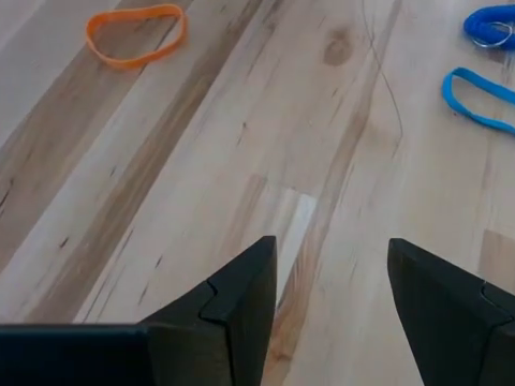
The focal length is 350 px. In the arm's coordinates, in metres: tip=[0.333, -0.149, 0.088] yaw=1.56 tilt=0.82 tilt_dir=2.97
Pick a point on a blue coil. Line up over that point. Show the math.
Blue coil: at (503, 26)
Going straight down, the gripper lands at: (294, 298)
Offset right in the picture ≈ 0.150 m
Offset up in the picture ≈ 0.195 m
Picture right, in the arm's axes = (cos(yaw), sin(yaw)) = (cos(1.56), sin(1.56)) = (0.011, 1.000)
Picture up, in the arm's axes = (-sin(yaw), cos(yaw)) = (-1.000, 0.011)
Move = offset right × picture right + offset up × picture up = 0.150 × (0.011, 1.000) + 0.195 × (-1.000, 0.011) = (-0.193, 0.152) m
New position = tip + move = (0.333, -0.149) + (-0.193, 0.152) = (0.140, 0.003) m
Distance to move = √((-0.193)² + 0.152²) = 0.246 m
Already lined up (within 0.02 m)? 0.246 ≥ 0.02, so no
